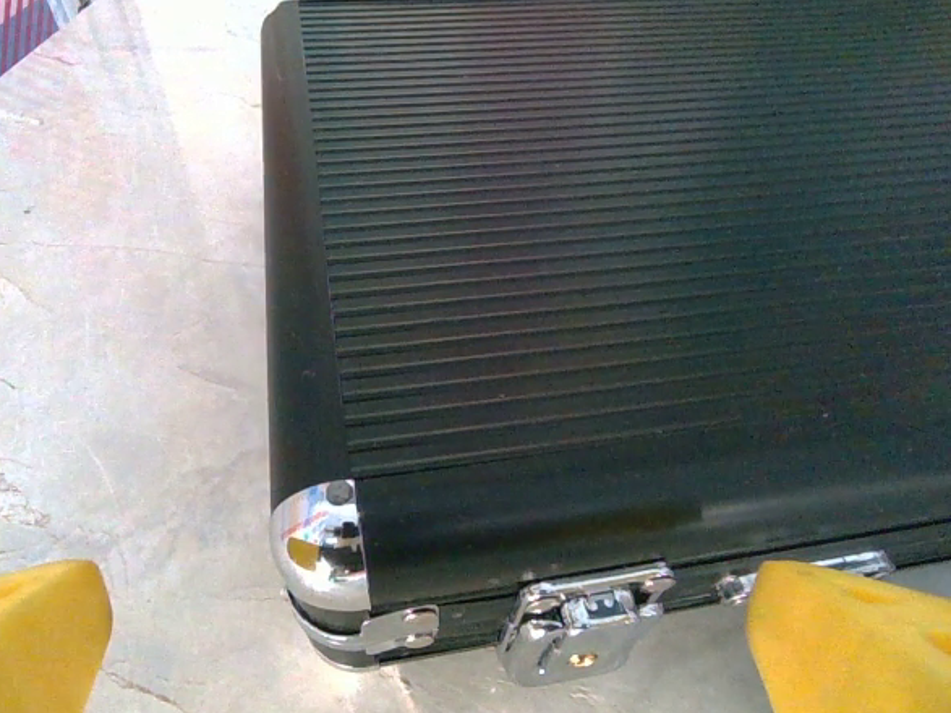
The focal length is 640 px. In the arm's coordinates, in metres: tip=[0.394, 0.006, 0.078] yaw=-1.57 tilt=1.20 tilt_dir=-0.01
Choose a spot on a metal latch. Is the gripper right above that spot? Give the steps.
Metal latch: pixel (574, 627)
Spot straight below the gripper: (428, 606)
Gap right in the image ≈ 0.024 m
Gap up in the image ≈ 0.000 m
Image right, in the arm's axes = (cos(yaw), sin(yaw)) = (cos(-1.57), sin(-1.57)) = (0.001, -1.000)
Image up, in the arm's axes = (-sin(yaw), cos(yaw)) = (1.000, 0.001)
Move = gap right × image right + gap up × image up = 0.024 × (0.001, -1.000) + 0.000 × (1.000, 0.001) = (0.000, -0.024) m
Goal = tip + move = (0.394, 0.006) + (0.000, -0.024) = (0.394, -0.018) m
Distance to move = √(0.000² + (-0.024)²) = 0.024 m
Lined up (within 0.02 m)? 0.024 ≥ 0.02, so no
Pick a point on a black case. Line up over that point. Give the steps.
Black case: pixel (611, 243)
Spot straight below the gripper: (428, 606)
Gap right in the image ≈ 0.038 m
Gap up in the image ≈ 0.070 m
Image right, in the arm's axes = (cos(yaw), sin(yaw)) = (cos(-1.57), sin(-1.57)) = (0.001, -1.000)
Image up, in the arm's axes = (-sin(yaw), cos(yaw)) = (1.000, 0.001)
Move = gap right × image right + gap up × image up = 0.038 × (0.001, -1.000) + 0.070 × (1.000, 0.001) = (0.070, -0.038) m
Goal = tip + move = (0.394, 0.006) + (0.070, -0.038) = (0.464, -0.032) m
Distance to move = √(0.070² + (-0.038)²) = 0.080 m
Already lined up (within 0.02 m)? 0.080 ≥ 0.02, so no
